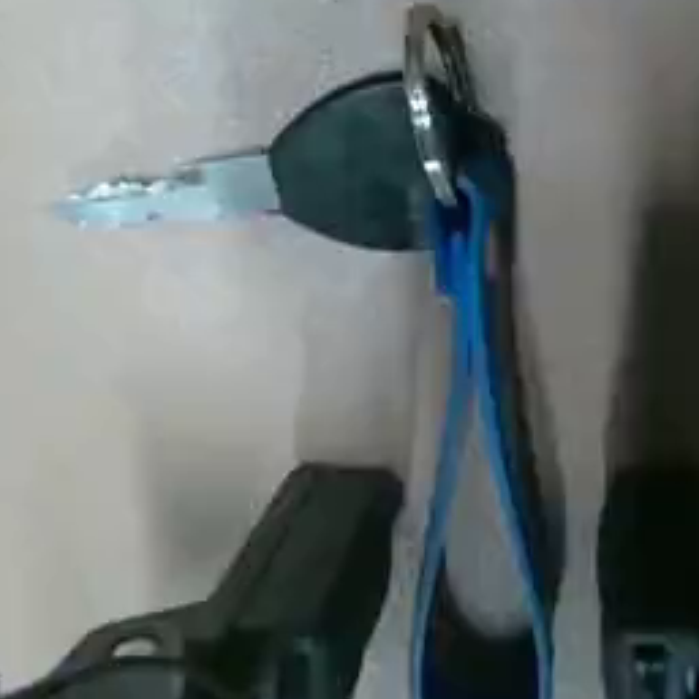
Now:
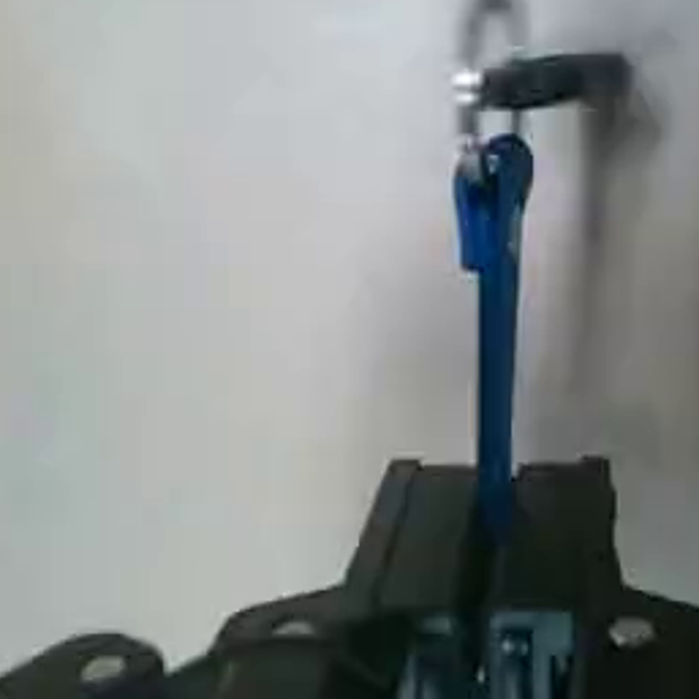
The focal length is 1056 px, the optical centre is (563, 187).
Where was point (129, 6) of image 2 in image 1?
out of view
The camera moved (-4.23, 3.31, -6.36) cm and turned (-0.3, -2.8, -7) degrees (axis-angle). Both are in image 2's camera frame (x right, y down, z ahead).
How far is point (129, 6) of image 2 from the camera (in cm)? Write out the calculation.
Same point in image 1: out of view, so can't triangulate
Depth by eye ≈ 23.4 cm
